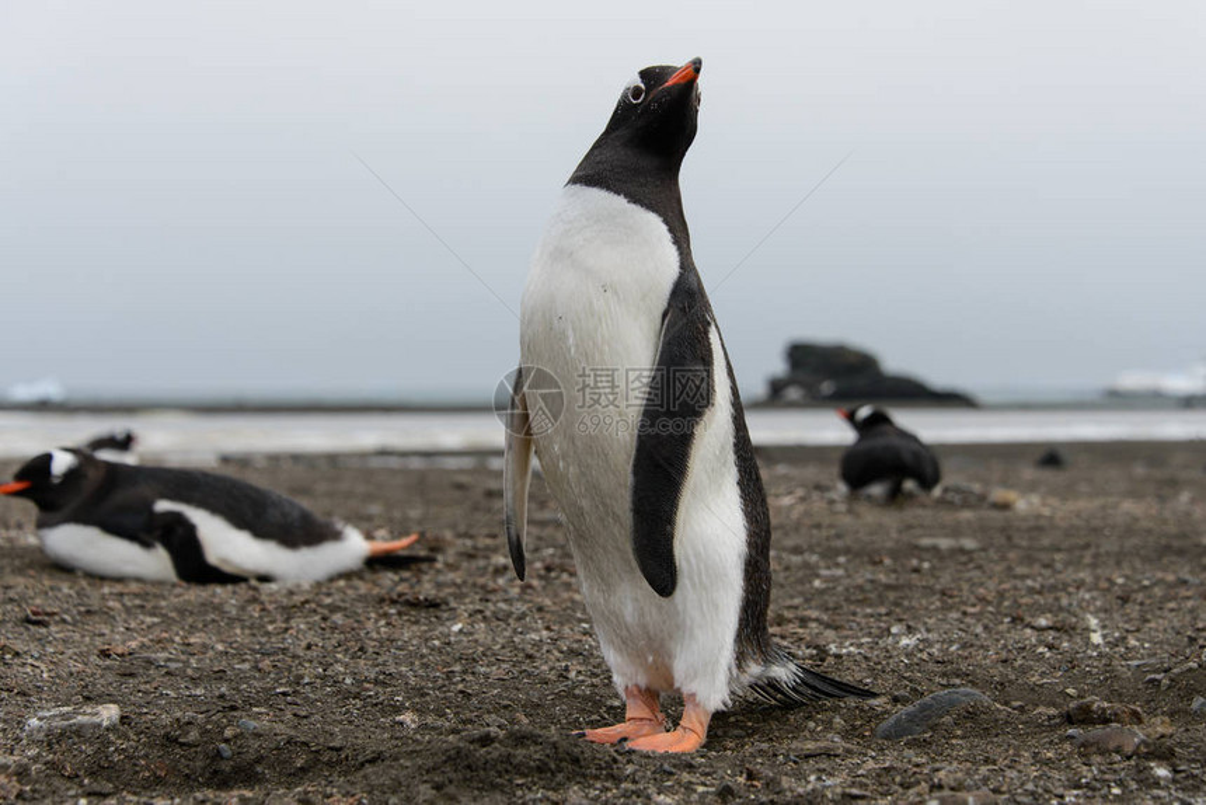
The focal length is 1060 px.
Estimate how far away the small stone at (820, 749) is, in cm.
317.2
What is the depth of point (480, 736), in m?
2.968
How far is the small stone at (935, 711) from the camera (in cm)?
342.8
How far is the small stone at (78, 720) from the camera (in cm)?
329.7
